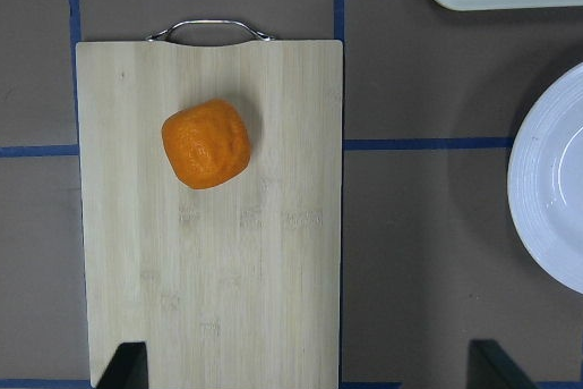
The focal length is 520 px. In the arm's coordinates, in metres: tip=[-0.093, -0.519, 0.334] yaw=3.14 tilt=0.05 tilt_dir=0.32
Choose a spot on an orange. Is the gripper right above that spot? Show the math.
Orange: at (207, 148)
Going straight down, the gripper lands at: (292, 187)
Gap right in the picture ≈ -0.068 m
Gap up in the picture ≈ 0.042 m
Picture right, in the arm's axes = (cos(yaw), sin(yaw)) = (cos(3.14), sin(3.14)) = (-1.000, 0.002)
Picture up, in the arm's axes = (-sin(yaw), cos(yaw)) = (-0.002, -1.000)
Move = gap right × picture right + gap up × picture up = -0.068 × (-1.000, 0.002) + 0.042 × (-0.002, -1.000) = (0.068, -0.042) m
Target = tip + move = (-0.093, -0.519) + (0.068, -0.042) = (-0.025, -0.561) m
Length of the move = √(0.068² + (-0.042)²) = 0.080 m
Lined up (within 0.02 m)? 0.080 ≥ 0.02, so no
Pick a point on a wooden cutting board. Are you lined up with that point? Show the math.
Wooden cutting board: at (220, 276)
Going straight down, the gripper lands at: (292, 187)
Gap right in the picture ≈ -0.068 m
Gap up in the picture ≈ -0.084 m
Picture right, in the arm's axes = (cos(yaw), sin(yaw)) = (cos(3.14), sin(3.14)) = (-1.000, 0.002)
Picture up, in the arm's axes = (-sin(yaw), cos(yaw)) = (-0.002, -1.000)
Move = gap right × picture right + gap up × picture up = -0.068 × (-1.000, 0.002) + (-0.084) × (-0.002, -1.000) = (0.068, 0.084) m
Target = tip + move = (-0.093, -0.519) + (0.068, 0.084) = (-0.025, -0.435) m
Length of the move = √(0.068² + 0.084²) = 0.108 m
Lined up (within 0.02 m)? 0.108 ≥ 0.02, so no
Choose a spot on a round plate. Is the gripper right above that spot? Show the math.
Round plate: at (565, 168)
Going straight down, the gripper lands at: (292, 187)
Gap right in the picture ≈ 0.242 m
Gap up in the picture ≈ 0.017 m
Picture right, in the arm's axes = (cos(yaw), sin(yaw)) = (cos(3.14), sin(3.14)) = (-1.000, 0.002)
Picture up, in the arm's axes = (-sin(yaw), cos(yaw)) = (-0.002, -1.000)
Move = gap right × picture right + gap up × picture up = 0.242 × (-1.000, 0.002) + 0.017 × (-0.002, -1.000) = (-0.242, -0.017) m
Target = tip + move = (-0.093, -0.519) + (-0.242, -0.017) = (-0.335, -0.536) m
Length of the move = √((-0.242)² + (-0.017)²) = 0.243 m
Lined up (within 0.02 m)? 0.243 ≥ 0.02, so no
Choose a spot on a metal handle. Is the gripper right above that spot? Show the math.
Metal handle: at (166, 32)
Going straight down, the gripper lands at: (292, 187)
Gap right in the picture ≈ -0.112 m
Gap up in the picture ≈ 0.142 m
Picture right, in the arm's axes = (cos(yaw), sin(yaw)) = (cos(3.14), sin(3.14)) = (-1.000, 0.002)
Picture up, in the arm's axes = (-sin(yaw), cos(yaw)) = (-0.002, -1.000)
Move = gap right × picture right + gap up × picture up = -0.112 × (-1.000, 0.002) + 0.142 × (-0.002, -1.000) = (0.112, -0.142) m
Target = tip + move = (-0.093, -0.519) + (0.112, -0.142) = (0.019, -0.661) m
Length of the move = √(0.112² + (-0.142)²) = 0.181 m
Lined up (within 0.02 m)? 0.181 ≥ 0.02, so no
